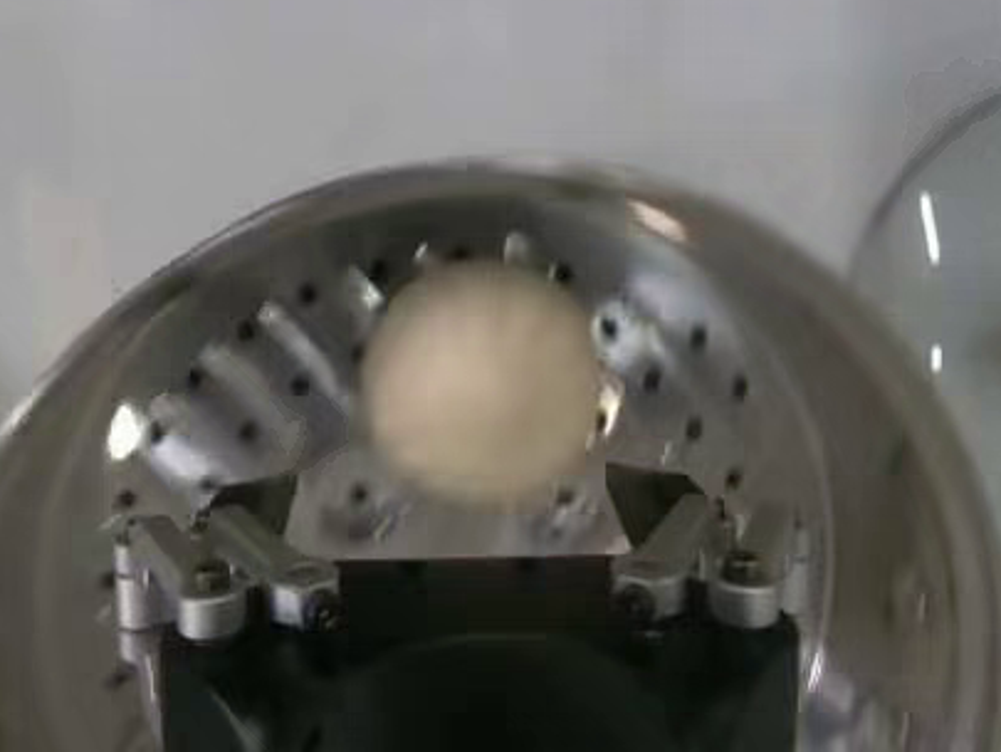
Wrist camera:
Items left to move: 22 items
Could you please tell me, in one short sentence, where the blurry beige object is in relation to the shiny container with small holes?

The blurry beige object is in front of or above the perforated base of the shiny container.

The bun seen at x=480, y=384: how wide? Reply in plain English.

8 cm or so.

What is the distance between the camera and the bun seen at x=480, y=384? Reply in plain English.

It's roughly 24 cm from the lens.

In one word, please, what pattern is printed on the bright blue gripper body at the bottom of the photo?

Black

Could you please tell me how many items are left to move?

22 items

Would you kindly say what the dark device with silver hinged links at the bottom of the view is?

A robot gripper

